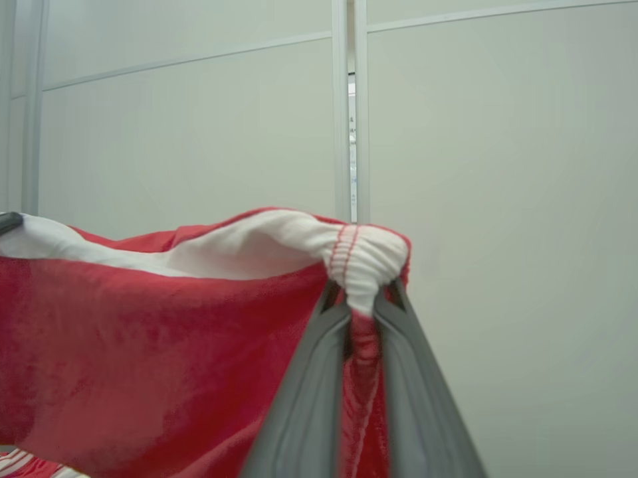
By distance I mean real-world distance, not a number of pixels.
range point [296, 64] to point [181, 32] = 32 centimetres
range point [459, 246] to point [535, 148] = 27 centimetres
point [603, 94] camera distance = 63 centimetres
